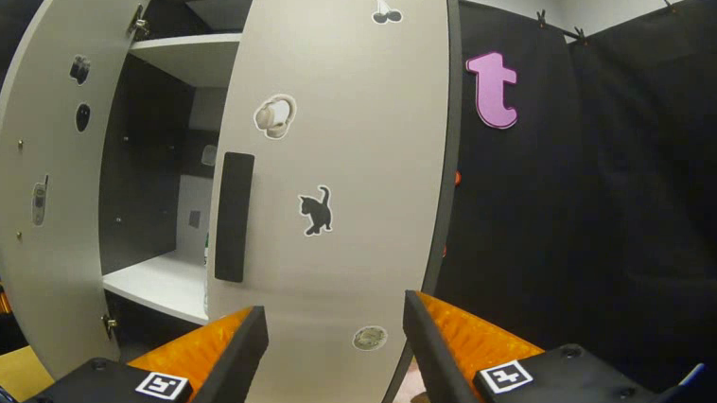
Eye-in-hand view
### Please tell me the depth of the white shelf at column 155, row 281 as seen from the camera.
around 15.6 inches

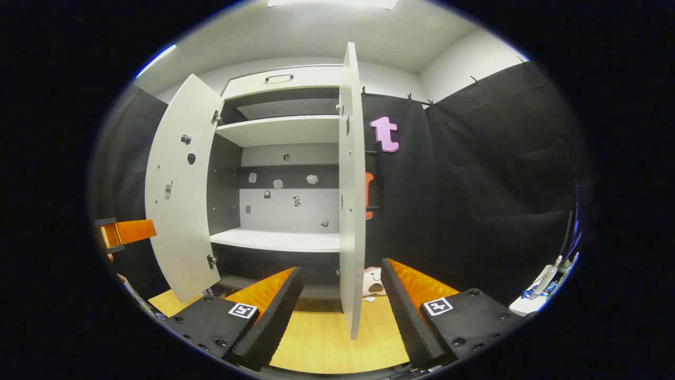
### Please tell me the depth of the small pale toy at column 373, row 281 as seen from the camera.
around 24.1 inches

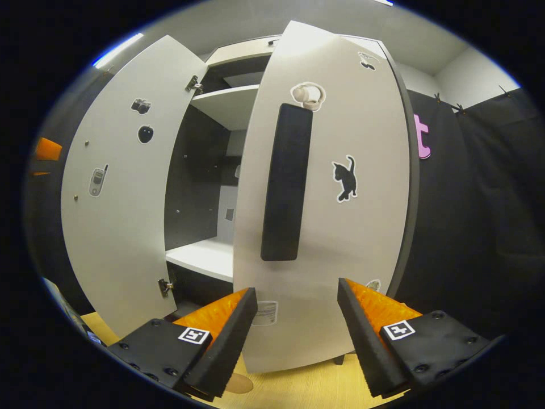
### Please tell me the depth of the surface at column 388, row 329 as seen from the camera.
around 2.1 inches

